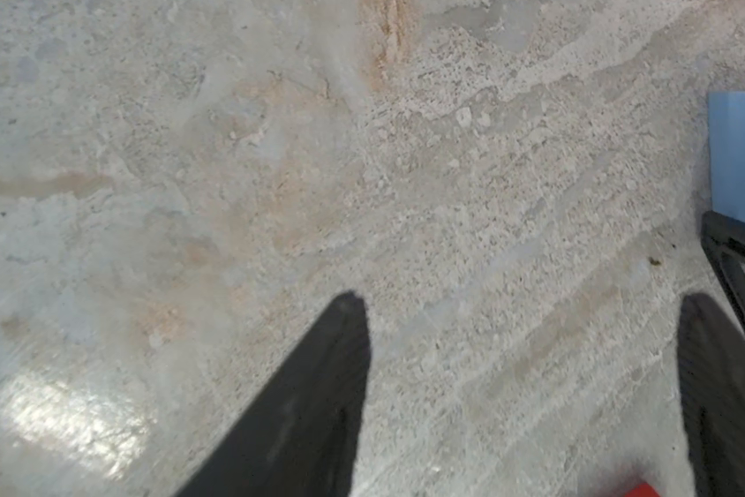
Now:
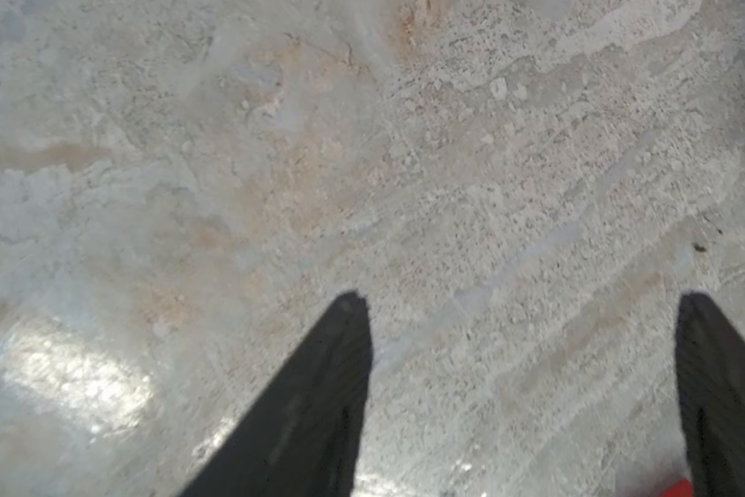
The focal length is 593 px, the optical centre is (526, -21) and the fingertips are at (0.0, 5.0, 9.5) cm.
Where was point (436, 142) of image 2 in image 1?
[406, 166]
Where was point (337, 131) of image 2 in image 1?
[316, 158]
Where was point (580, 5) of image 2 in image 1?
[538, 39]
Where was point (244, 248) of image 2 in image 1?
[231, 266]
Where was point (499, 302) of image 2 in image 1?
[465, 314]
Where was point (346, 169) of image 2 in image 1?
[324, 192]
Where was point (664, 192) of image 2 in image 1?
[620, 210]
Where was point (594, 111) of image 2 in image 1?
[553, 136]
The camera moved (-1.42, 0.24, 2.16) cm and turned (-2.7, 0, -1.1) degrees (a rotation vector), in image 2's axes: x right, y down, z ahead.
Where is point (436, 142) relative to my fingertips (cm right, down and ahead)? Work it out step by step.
Same point in image 1: (406, 166)
Lens distortion: small
With the camera's turn undone = (406, 166) rotated by (2.7, 0, 1.1) degrees = (404, 133)
Shift in x = 404 − 436 = -32 px
Pixels from centre = 404 − 526 = -122 px
Depth = (focal length × move right − pixels from centre × move ahead) / shift = (593 × (-1.42) − (-122) × 2.16) / (-32) = (-842.06 − (-263.52)) / (-32) = -578.54 / (-32) = 18.1 cm
Right of the camera ≈ -2.7 cm
Down from the camera ≈ 4.6 cm
From the fingertips = (right, down, depth) − fingertips = (-2.7, 4.6, 18.1) − (0.0, 5.0, 9.5) = (-2.7, -0.4, 8.6) cm
Between the fingers? no
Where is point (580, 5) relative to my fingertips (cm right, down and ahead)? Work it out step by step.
Same point in image 1: (538, 39)
Lens distortion: small
With the camera's turn undone = (538, 39) rotated by (2.7, 0, 1.1) degrees = (537, 11)
Shift in x = 537 − 580 = -43 px
Pixels from centre = 537 − 526 = 11 px
Depth = (focal length × move right − pixels from centre × move ahead) / shift = (593 × (-1.42) − 11 × 2.16) / (-43) = (-842.06 − 23.76) / (-43) = -865.82 / (-43) = 20.1 cm
Right of the camera = (x − centre x) × depth / focal length = (580 − 526) × 20.1 / 593 = 1.8 cm
Down from the camera = (y − centre y) × depth / focal length = (5 − (-21)) × 20.1 / 593 = 0.9 cm
From the fingertips = (right, down, depth) − fingertips = (1.8, 0.9, 20.1) − (0.0, 5.0, 9.5) = (1.8, -4.1, 10.6) cm
Between the fingers? no
